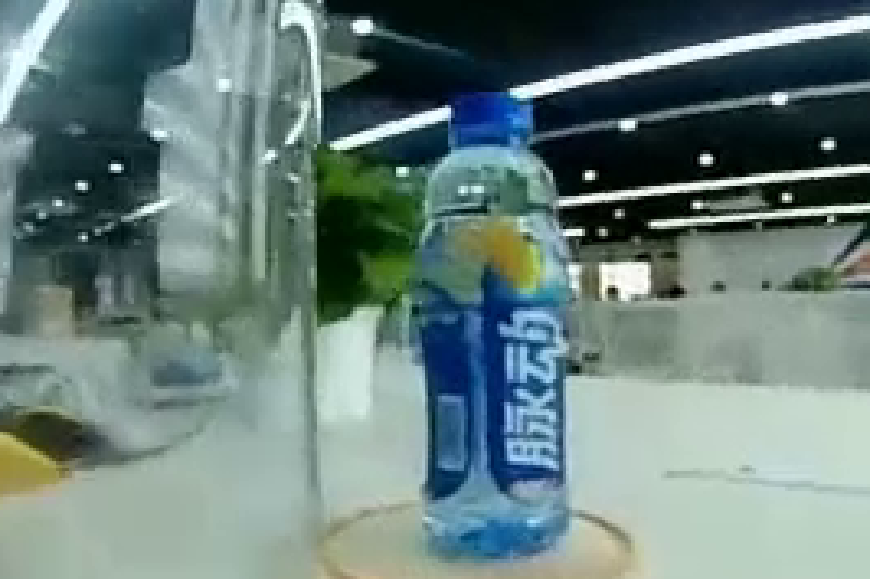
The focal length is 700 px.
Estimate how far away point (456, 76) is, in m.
4.478
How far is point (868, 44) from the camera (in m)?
3.697
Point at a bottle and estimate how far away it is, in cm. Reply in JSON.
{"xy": [495, 273], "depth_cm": 29.0}
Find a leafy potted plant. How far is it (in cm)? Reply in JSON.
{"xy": [364, 207], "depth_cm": 68.4}
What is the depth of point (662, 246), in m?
4.983
